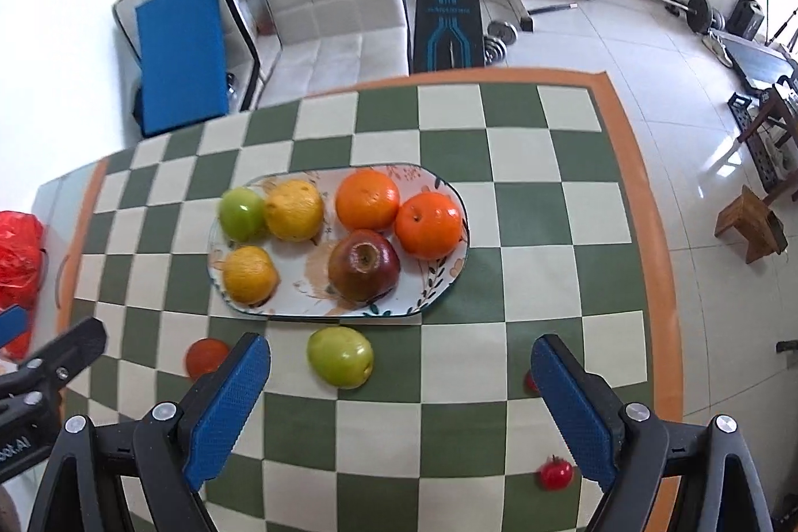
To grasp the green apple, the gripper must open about 5.9 centimeters.
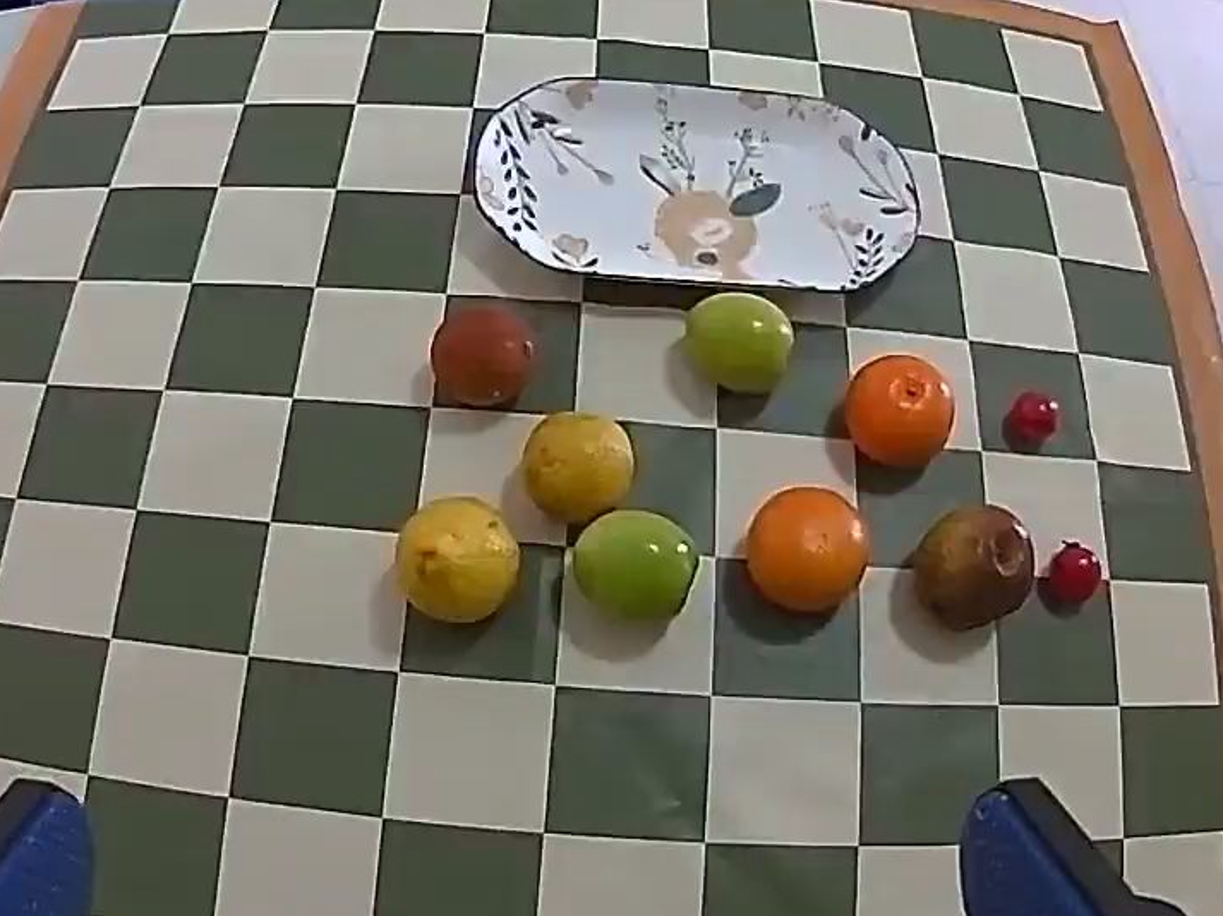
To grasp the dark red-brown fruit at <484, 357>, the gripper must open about 5.8 centimeters.
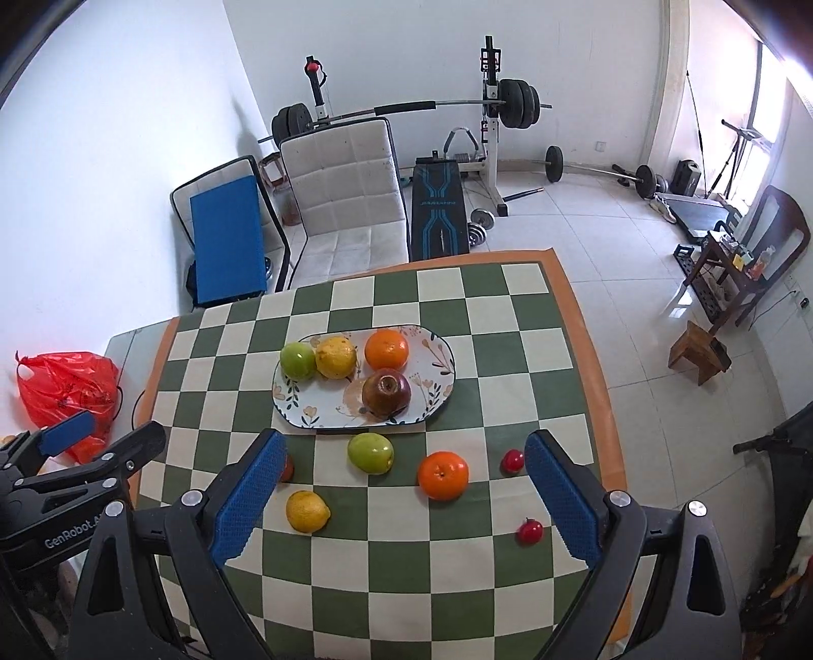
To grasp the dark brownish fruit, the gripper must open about 6.4 centimeters.
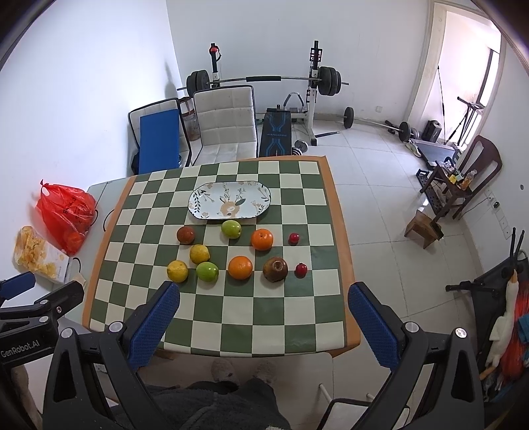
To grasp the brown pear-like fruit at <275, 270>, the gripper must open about 6.5 centimeters.
